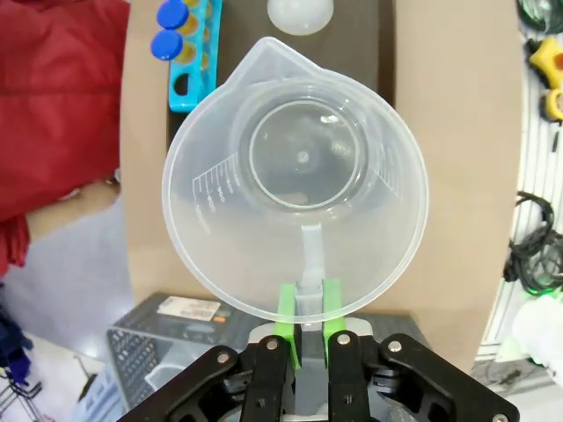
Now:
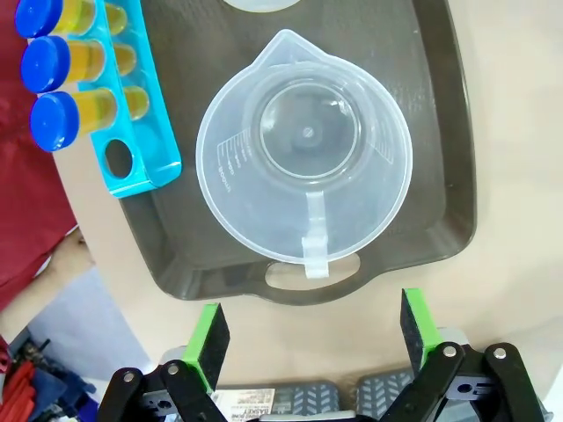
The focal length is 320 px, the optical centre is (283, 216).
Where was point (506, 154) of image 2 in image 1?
[423, 156]
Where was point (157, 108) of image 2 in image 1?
[211, 71]
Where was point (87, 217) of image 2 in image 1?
[131, 128]
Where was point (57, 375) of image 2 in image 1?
[2, 322]
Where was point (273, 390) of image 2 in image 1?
[218, 303]
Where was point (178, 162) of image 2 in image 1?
hidden
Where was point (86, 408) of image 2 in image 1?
[18, 364]
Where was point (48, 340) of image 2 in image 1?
[3, 284]
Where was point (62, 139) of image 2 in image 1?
[168, 56]
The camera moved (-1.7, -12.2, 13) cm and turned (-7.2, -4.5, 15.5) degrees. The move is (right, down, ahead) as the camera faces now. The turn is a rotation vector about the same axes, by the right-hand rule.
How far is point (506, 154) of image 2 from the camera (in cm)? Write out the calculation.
In image 1: (423, 156)
Lens distortion: too large to triangulate
Depth by eye ≈ 23.1 cm
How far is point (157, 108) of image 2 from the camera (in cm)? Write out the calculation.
In image 1: (211, 71)
Lens distortion: too large to triangulate
Depth by eye ≈ 22.1 cm
